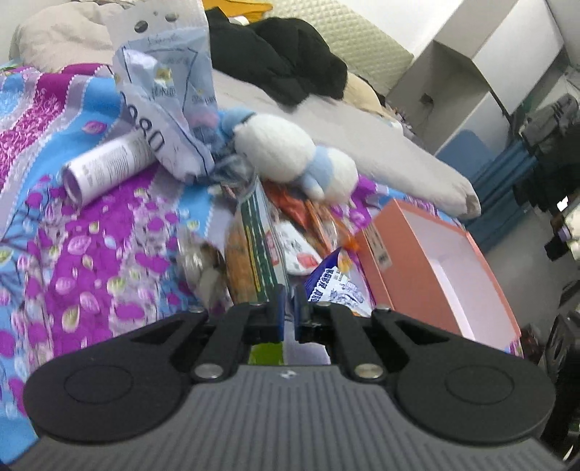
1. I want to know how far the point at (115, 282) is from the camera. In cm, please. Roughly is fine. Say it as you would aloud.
Twenty-three centimetres
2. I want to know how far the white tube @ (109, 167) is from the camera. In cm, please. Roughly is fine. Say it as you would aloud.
Twenty-seven centimetres
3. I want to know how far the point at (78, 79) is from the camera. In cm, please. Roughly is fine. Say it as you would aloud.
Thirty-one centimetres
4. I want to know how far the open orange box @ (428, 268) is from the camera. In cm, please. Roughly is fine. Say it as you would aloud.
Thirty-five centimetres
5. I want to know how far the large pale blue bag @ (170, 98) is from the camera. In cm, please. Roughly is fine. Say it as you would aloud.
Thirty-one centimetres
